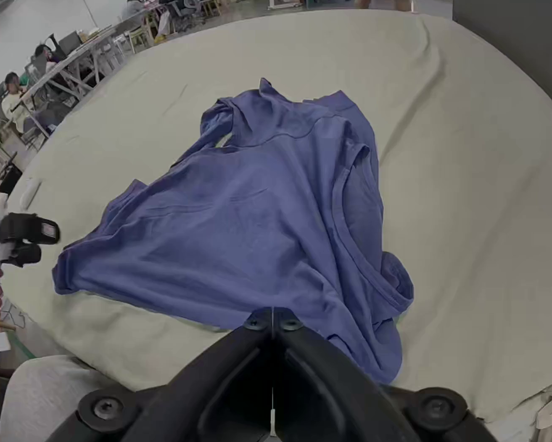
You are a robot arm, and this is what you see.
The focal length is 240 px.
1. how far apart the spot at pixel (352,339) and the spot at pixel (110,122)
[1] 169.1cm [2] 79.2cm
2
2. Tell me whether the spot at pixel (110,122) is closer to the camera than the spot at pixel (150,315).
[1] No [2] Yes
1
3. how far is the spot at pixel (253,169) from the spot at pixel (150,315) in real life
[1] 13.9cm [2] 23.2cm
2
